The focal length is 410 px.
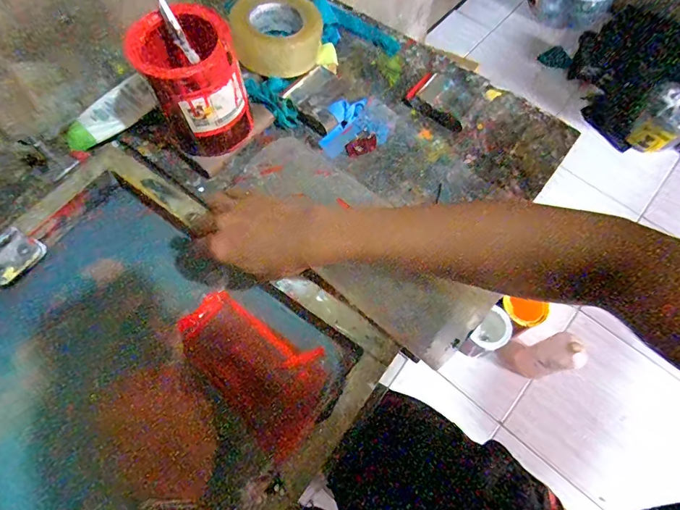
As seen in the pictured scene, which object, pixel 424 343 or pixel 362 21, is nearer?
pixel 424 343

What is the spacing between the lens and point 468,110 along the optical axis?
60.4 centimetres

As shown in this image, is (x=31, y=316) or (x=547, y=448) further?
(x=547, y=448)

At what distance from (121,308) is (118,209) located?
0.435 ft

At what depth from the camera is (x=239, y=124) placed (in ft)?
1.81

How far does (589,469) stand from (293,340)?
998mm

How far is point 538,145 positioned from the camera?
0.61 m

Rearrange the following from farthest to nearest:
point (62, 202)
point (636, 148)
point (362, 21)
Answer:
point (636, 148) > point (362, 21) > point (62, 202)

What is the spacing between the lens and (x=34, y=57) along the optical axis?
1.684ft

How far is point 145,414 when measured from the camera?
1.464ft

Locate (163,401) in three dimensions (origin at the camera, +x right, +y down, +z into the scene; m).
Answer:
(-0.194, 0.161, 0.453)

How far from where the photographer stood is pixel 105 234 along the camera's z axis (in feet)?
1.74

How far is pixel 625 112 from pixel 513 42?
19.53 inches

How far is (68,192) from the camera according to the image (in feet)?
1.70

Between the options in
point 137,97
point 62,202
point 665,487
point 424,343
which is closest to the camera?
point 424,343

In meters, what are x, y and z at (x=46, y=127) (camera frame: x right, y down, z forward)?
(-0.401, -0.173, 0.564)

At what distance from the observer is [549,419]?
1054mm

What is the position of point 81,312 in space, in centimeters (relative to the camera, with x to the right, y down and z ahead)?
(-30.8, 6.9, 49.2)

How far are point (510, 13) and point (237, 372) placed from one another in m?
1.82

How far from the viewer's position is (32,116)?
1.789ft

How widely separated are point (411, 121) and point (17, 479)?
0.63 m

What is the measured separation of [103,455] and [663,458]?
47.53 inches

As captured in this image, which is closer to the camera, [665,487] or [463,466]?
[463,466]
